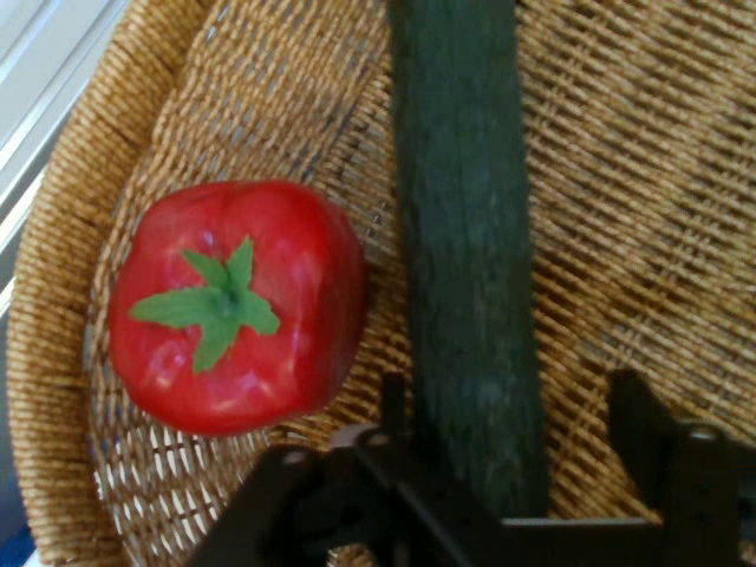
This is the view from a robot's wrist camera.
**Question:** how far and which way, in camera directions (left/right, up/down, forward/back), is the cucumber at (x=457, y=106) from the red plastic tomato at (x=238, y=304)?
1. right 0.058 metres, then down 0.052 metres, then back 0.002 metres
2. right 0.058 metres, then up 0.052 metres, then back 0.002 metres
3. left 0.058 metres, then down 0.052 metres, then back 0.002 metres
4. left 0.058 metres, then up 0.052 metres, then back 0.002 metres
**Answer:** 2

**Question:** Is the red plastic tomato at (x=238, y=304) too wide to fit in the gripper, which opens to 0.1 metres?
1. Yes
2. No
**Answer:** 2

